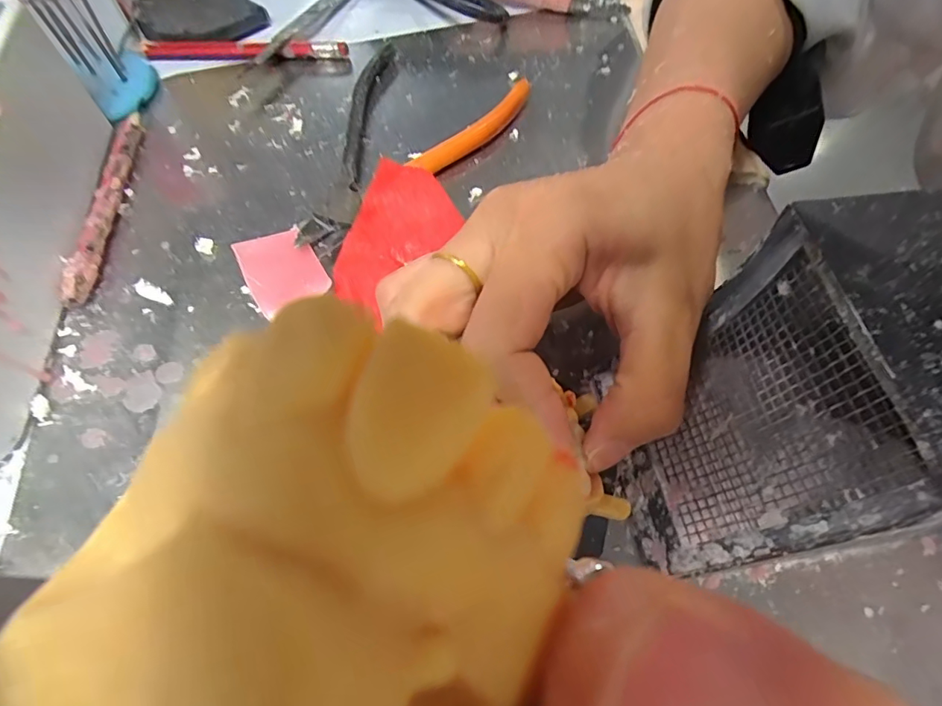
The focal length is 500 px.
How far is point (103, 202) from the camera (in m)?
0.223
